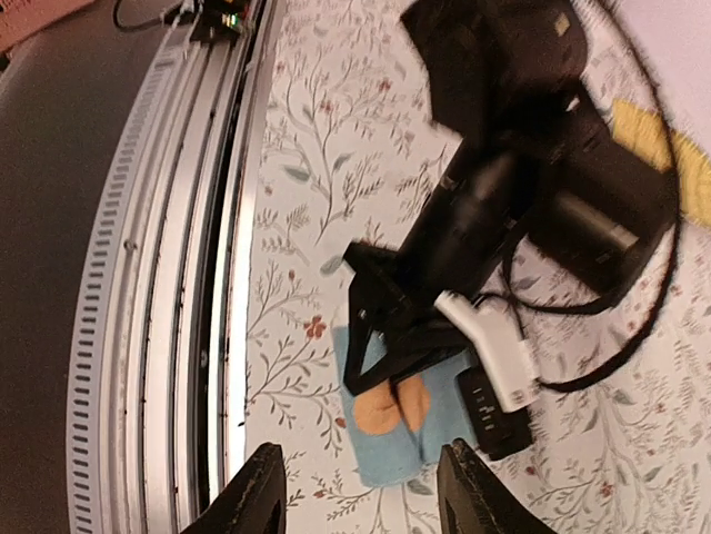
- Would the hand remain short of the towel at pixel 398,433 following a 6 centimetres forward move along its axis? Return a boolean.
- true
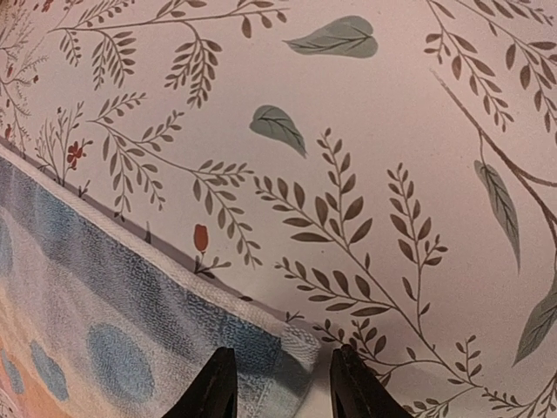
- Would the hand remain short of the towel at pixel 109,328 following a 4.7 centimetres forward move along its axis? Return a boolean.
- false
